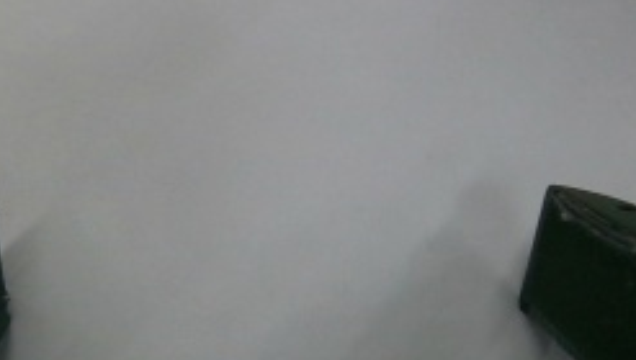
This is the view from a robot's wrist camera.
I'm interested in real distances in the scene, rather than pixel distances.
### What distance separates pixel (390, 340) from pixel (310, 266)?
0.7 in

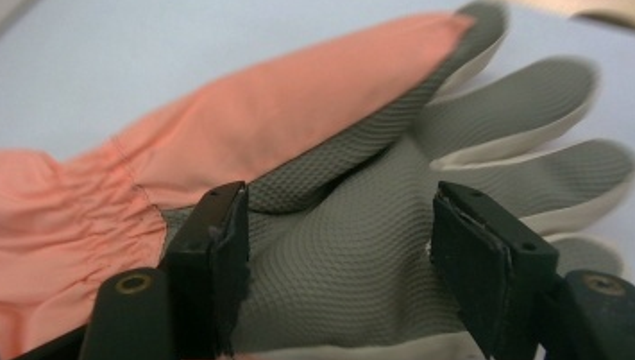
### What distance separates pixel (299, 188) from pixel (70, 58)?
5.9 in

